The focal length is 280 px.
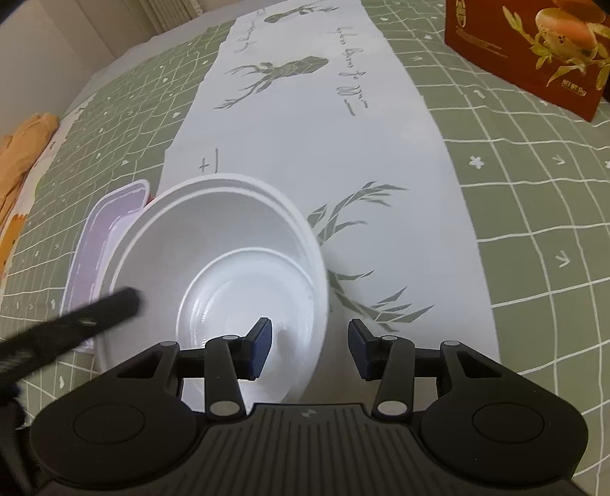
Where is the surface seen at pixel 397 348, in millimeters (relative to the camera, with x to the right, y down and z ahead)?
(29, 29, 87)

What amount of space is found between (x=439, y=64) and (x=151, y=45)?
1.00 meters

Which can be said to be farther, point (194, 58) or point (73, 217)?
point (194, 58)

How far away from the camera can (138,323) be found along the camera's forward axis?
0.15 meters

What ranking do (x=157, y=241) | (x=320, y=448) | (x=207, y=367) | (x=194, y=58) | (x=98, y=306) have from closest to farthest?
(x=320, y=448) → (x=207, y=367) → (x=98, y=306) → (x=157, y=241) → (x=194, y=58)

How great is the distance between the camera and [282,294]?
16.0 centimetres

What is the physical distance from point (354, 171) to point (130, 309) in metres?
0.19

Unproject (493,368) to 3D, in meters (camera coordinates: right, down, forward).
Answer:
(0.056, 0.033, 0.068)

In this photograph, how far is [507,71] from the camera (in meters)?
0.23

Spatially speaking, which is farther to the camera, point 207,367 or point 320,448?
point 207,367

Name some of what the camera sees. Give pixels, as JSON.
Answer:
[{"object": "red snack box", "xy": [534, 50]}]

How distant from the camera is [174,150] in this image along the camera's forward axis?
310 mm

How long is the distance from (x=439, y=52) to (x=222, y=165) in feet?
1.08

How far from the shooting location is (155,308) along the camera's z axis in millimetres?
158

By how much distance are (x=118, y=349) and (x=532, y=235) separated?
0.947ft

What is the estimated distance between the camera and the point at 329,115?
10.37 inches

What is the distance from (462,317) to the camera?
0.16 metres

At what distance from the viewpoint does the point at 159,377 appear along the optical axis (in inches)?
2.61
